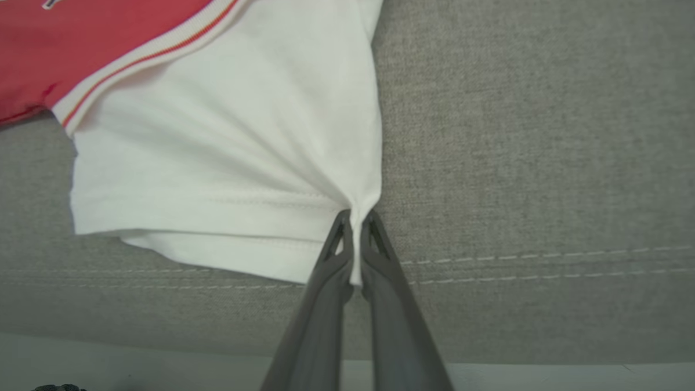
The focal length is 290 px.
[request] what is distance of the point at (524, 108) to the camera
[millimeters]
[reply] about 92 millimeters
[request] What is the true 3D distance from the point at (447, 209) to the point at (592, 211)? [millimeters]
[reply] about 42 millimeters
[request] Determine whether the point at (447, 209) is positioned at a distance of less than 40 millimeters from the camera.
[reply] nope
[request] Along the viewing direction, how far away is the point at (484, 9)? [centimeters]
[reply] about 10.3 centimeters
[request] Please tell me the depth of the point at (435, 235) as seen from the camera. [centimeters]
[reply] about 9.3 centimeters
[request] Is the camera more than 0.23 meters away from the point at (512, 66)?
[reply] nope
